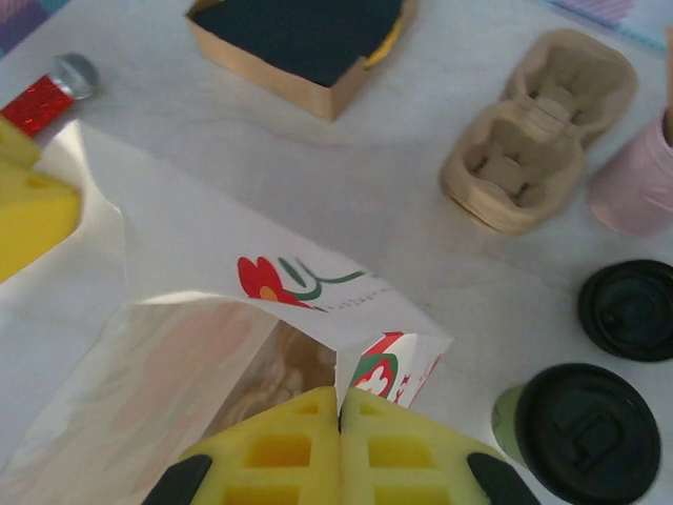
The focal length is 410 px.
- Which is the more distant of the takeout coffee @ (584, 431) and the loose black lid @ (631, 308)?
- The loose black lid.
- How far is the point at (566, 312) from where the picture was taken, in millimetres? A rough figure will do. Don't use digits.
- Four hundred two millimetres.
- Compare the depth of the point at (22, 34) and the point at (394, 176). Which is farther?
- The point at (22, 34).
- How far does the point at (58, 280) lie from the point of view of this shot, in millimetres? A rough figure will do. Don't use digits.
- Four hundred twenty-five millimetres.
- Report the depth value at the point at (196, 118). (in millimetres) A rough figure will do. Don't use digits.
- Four hundred ninety-six millimetres.
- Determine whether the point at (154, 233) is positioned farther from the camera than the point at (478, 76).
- No.
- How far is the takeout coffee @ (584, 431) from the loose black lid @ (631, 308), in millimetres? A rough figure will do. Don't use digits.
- One hundred seventy-six millimetres.
